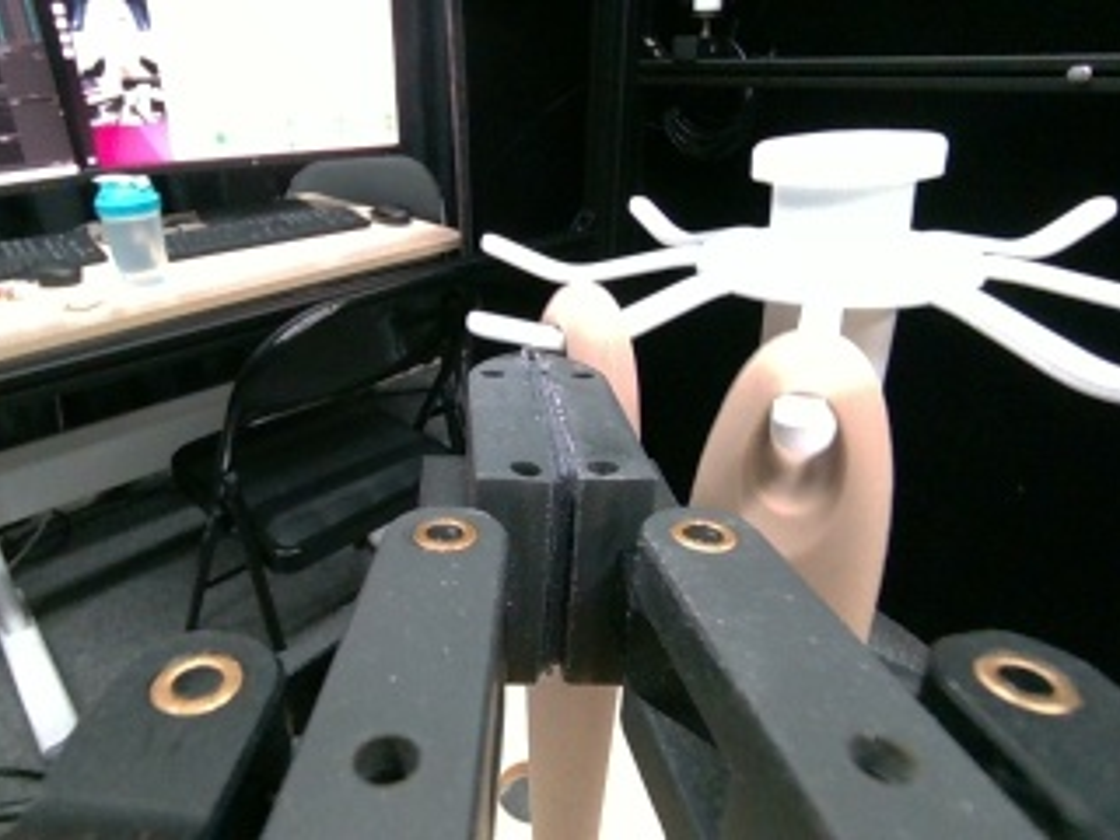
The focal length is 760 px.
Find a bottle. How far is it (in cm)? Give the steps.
Location: (127, 204)
Edges: (102, 232), (157, 225)
Apparent size = sqrt((157 - 102)^2 + (232 - 225)^2) = 55 px
Actual size ≈ 8.3 cm
Distance from the camera = focal length * actual size / apparent size = 760 * 8.3 / 55 = 114.7 cm
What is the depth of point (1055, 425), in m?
1.03
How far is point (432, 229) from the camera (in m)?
1.47
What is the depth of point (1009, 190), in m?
0.99
